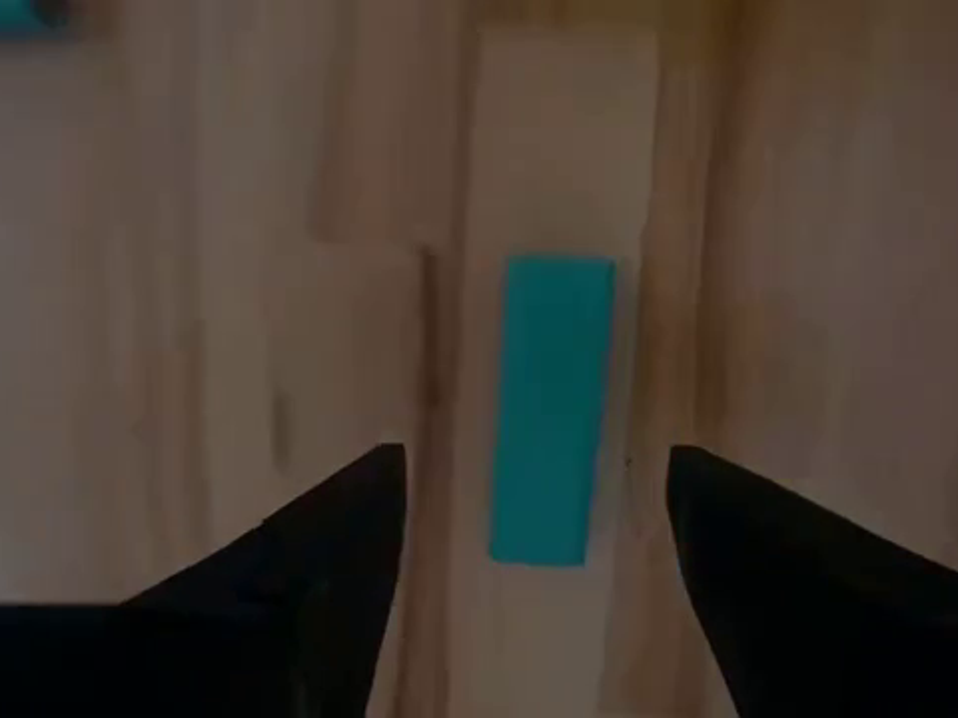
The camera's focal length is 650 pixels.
### I'd like to know the width of the cyan block.
A. 2.1 in
B. 1.0 in
C. 4.4 in
D. 9.1 in
B

### how long the cyan block in real life
A. 1.7 in
B. 3.0 in
B

### camera to the cyan block distance pls
A. 12.0 in
B. 6.2 in
B

